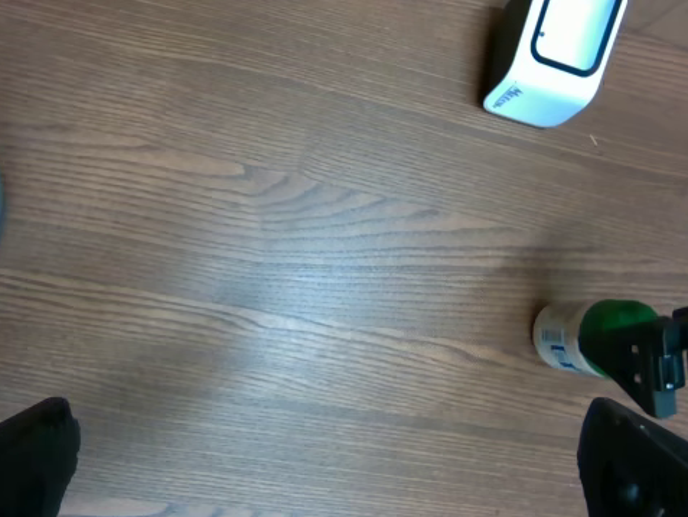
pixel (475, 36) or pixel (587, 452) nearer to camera pixel (587, 452)
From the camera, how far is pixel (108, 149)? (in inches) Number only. 14.8
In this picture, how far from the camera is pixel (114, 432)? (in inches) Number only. 13.9
